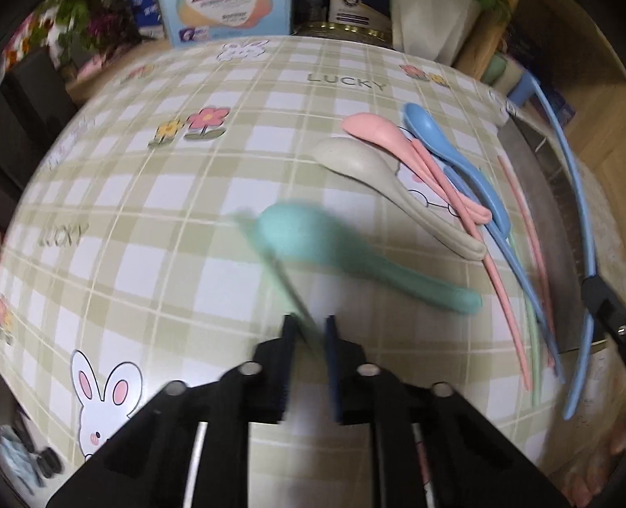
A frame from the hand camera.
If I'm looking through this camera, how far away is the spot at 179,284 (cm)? 13.3 cm
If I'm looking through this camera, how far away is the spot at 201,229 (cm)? 14.7 cm
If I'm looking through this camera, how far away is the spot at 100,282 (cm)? 12.6 cm
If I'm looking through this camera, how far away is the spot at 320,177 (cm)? 17.0 cm
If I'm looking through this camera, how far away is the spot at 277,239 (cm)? 14.3 cm
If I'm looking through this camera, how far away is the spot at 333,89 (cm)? 22.2 cm
